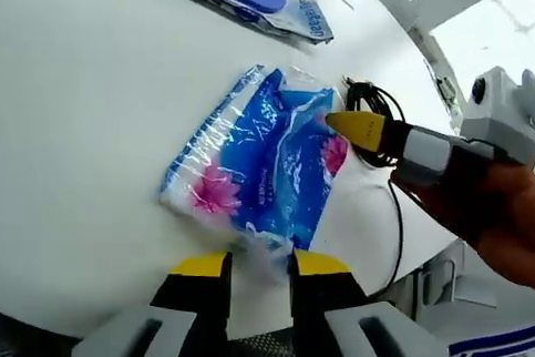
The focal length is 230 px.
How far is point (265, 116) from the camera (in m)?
0.159
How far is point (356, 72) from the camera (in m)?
0.304
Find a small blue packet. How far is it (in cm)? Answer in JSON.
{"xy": [251, 174], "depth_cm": 13.9}
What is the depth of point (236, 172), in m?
0.134
